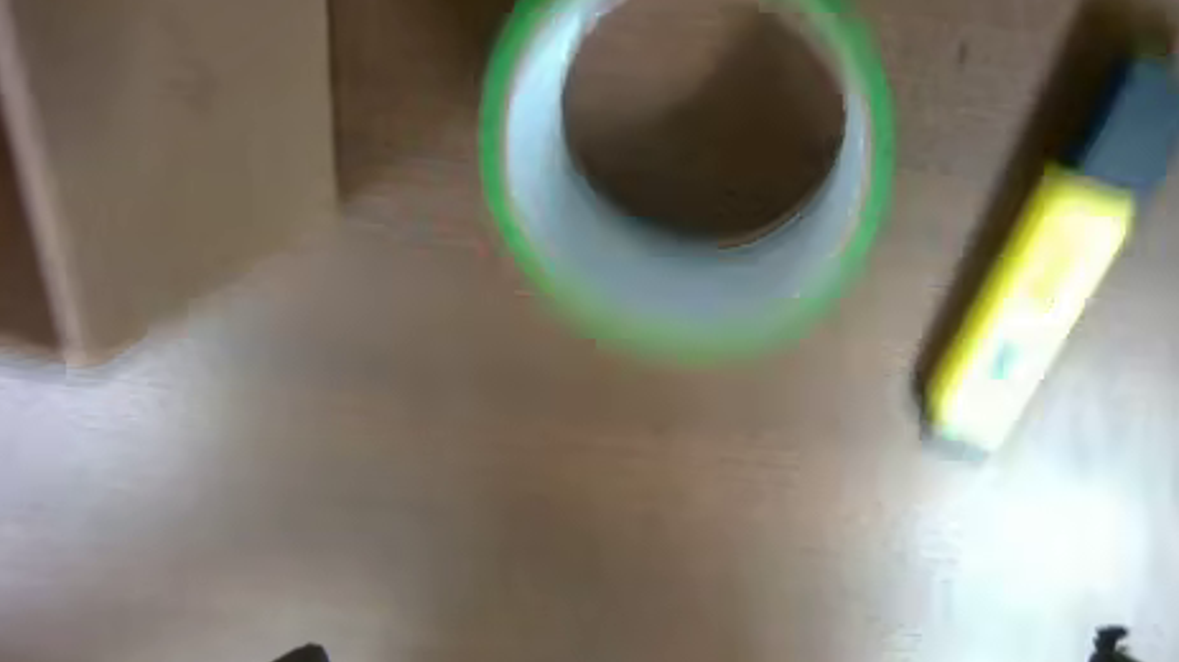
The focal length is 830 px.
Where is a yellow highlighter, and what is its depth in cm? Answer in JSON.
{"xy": [1070, 232], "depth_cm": 21.5}
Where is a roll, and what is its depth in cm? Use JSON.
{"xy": [681, 301], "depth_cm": 21.7}
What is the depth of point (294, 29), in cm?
20.1
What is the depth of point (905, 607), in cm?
30.6
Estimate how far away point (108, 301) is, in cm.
15.3
